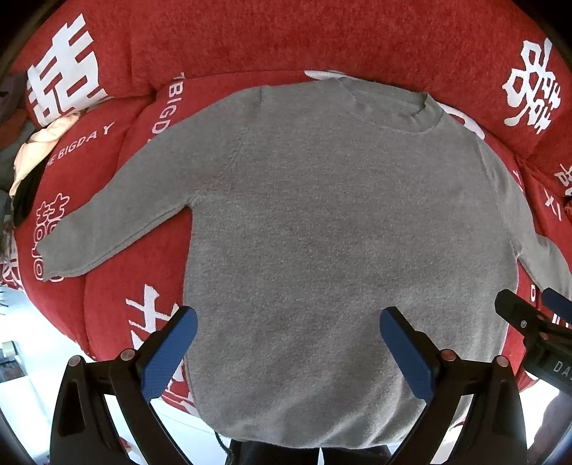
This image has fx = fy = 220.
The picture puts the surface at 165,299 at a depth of 206 mm.
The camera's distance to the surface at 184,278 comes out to 200 mm.
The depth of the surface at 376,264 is 193 mm.
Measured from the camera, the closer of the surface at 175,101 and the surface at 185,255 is the surface at 185,255.
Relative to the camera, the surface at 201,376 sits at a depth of 189 mm.
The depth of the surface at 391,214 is 201 mm.
